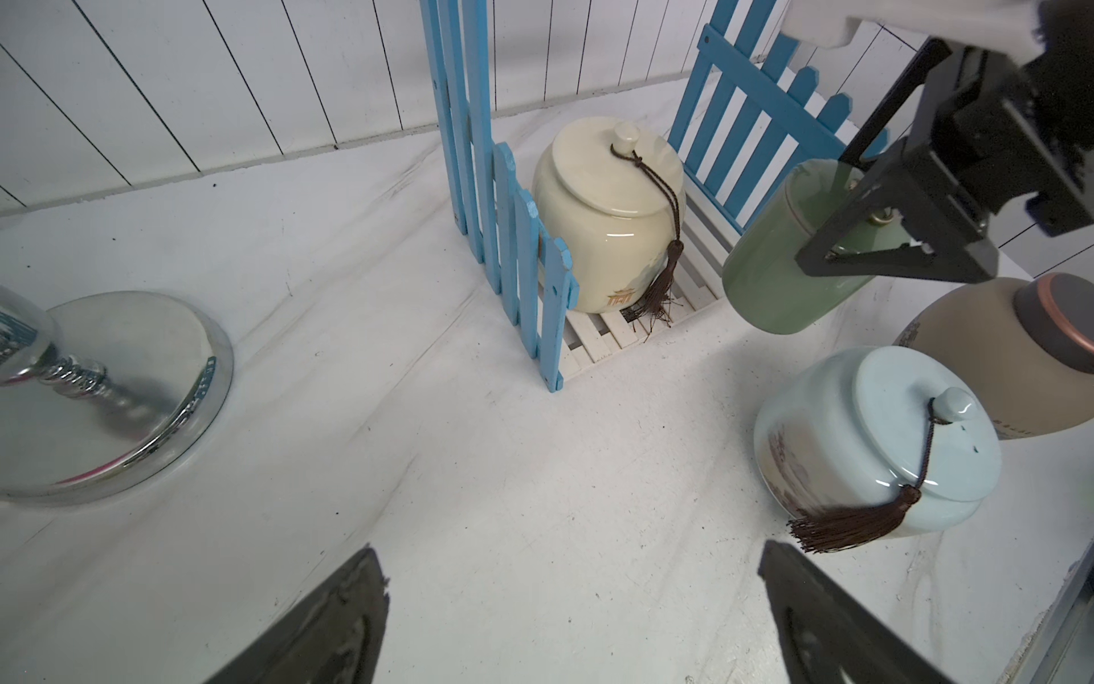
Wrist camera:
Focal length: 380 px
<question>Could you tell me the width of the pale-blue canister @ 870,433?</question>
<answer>Approx. 96 mm.</answer>
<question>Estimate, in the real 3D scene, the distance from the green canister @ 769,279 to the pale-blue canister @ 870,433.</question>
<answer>Approx. 106 mm.</answer>
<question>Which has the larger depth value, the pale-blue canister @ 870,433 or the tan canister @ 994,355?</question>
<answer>The tan canister.</answer>
